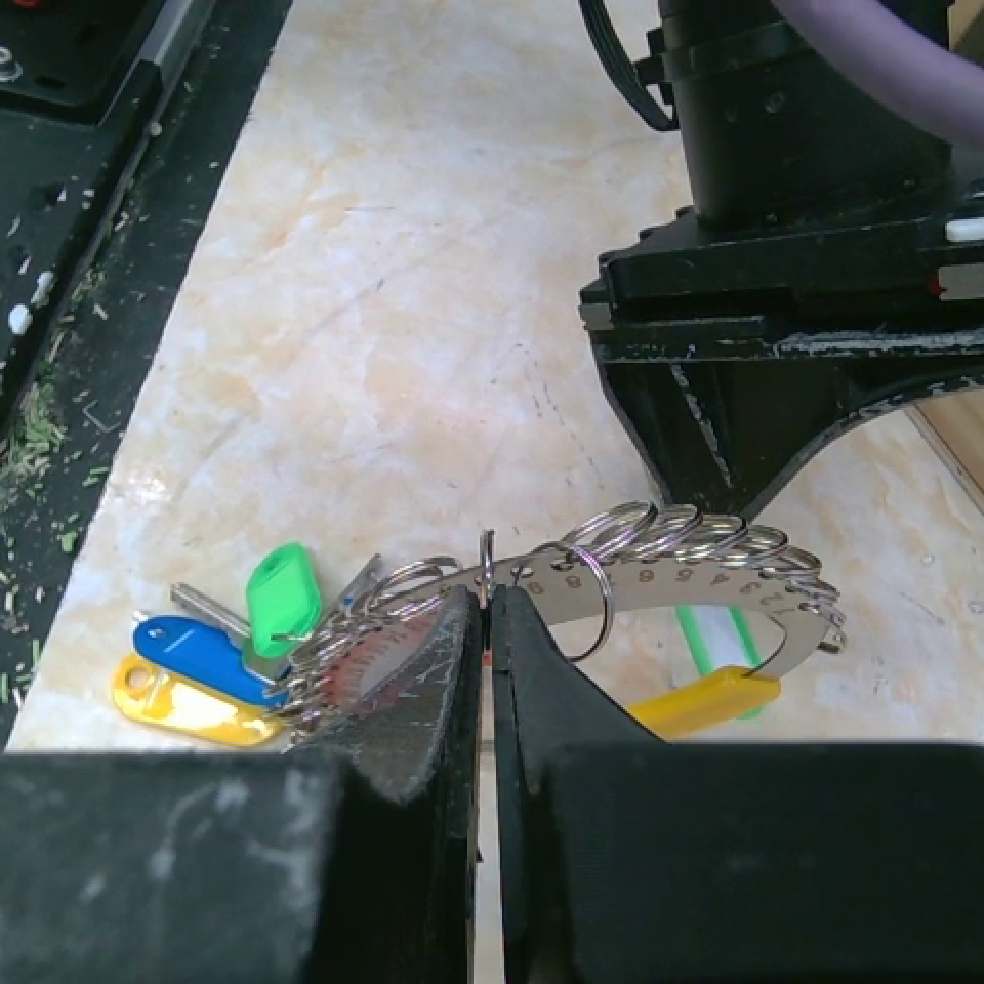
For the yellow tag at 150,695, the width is 13 millimeters.
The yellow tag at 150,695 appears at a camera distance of 219 millimeters.
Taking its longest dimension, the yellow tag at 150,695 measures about 43 millimeters.
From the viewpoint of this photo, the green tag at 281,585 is 226 millimeters away.
